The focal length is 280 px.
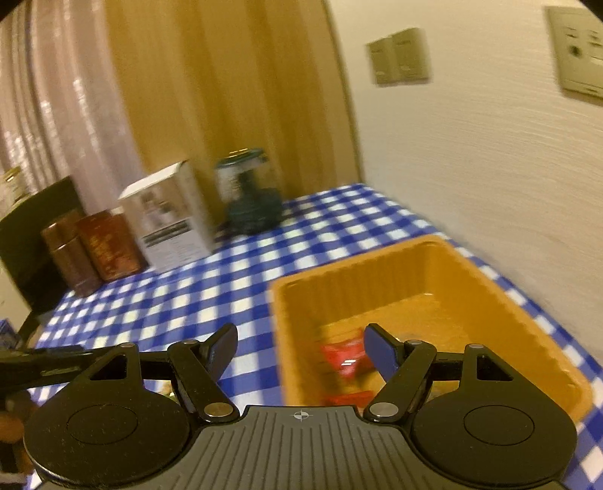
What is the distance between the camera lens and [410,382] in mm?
67

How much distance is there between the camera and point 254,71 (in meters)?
0.51

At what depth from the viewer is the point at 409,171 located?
0.48 meters

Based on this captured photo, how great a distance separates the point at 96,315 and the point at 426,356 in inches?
23.38

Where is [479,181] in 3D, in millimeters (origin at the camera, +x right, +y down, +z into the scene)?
(240, -105, 310)

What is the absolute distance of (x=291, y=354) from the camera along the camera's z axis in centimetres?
22.5

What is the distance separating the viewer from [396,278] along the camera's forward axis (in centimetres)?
32.0

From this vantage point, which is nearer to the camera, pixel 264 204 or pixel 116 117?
pixel 264 204

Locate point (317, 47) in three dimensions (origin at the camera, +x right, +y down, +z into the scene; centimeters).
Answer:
(4.2, -48.8, 51.1)

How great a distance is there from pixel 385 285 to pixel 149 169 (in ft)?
1.82

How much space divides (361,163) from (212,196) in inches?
14.73

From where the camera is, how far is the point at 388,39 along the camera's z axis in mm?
343

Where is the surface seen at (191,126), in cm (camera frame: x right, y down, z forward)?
(-23.7, -29.3, 53.9)

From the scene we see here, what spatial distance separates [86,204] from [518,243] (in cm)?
183.4

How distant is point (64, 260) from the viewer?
0.48 m

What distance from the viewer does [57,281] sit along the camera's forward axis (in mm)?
692

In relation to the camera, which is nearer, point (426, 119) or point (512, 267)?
point (512, 267)

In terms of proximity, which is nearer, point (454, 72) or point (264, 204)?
point (454, 72)

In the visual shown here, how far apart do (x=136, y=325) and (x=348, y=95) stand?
25.99 inches

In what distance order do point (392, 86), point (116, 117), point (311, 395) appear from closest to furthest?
point (311, 395), point (392, 86), point (116, 117)

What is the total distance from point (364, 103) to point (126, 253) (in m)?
0.61

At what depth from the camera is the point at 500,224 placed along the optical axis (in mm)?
295

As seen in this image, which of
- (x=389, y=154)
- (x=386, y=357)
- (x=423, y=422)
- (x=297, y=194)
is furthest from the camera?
(x=297, y=194)
